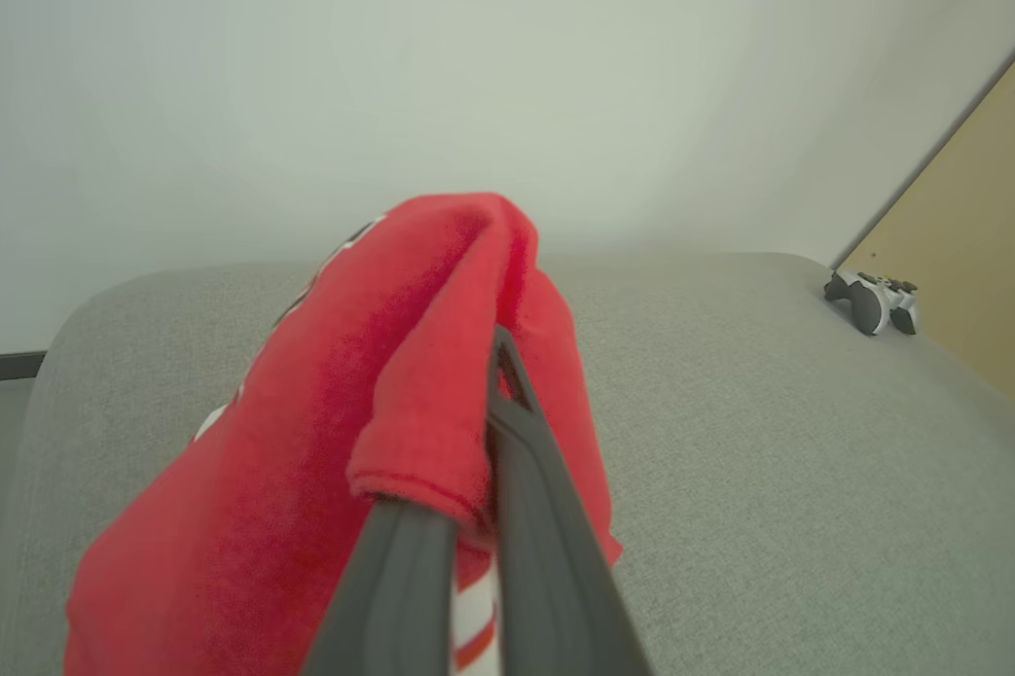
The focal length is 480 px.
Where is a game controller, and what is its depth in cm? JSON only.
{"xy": [871, 301], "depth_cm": 61.4}
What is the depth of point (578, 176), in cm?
68.9
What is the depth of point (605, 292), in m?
0.509
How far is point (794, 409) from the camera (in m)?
0.464
